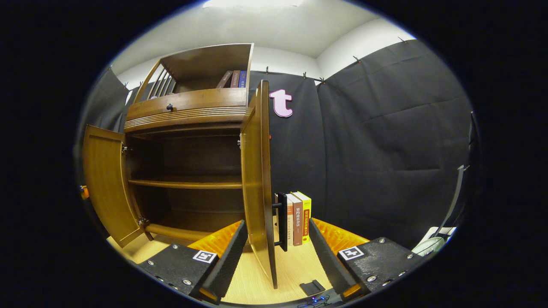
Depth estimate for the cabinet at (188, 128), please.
About 41.1 cm from the camera.
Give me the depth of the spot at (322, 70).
Its depth is about 168.3 cm.
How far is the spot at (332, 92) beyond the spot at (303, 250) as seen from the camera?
53.1 cm farther.
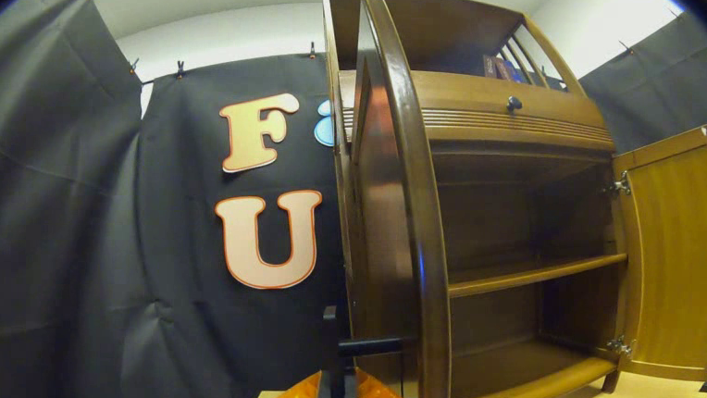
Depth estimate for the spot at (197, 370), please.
About 66.8 cm from the camera.
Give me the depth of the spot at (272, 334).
Its depth is about 76.9 cm.
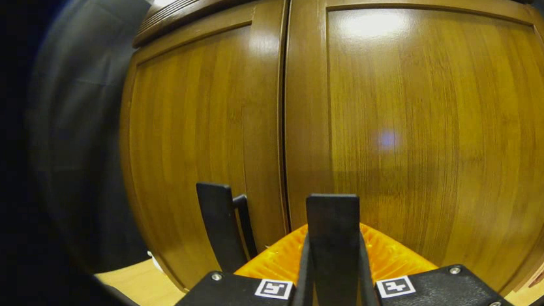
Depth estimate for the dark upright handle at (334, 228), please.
About 11.4 cm from the camera.
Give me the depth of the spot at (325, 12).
Its depth is about 14.0 cm.
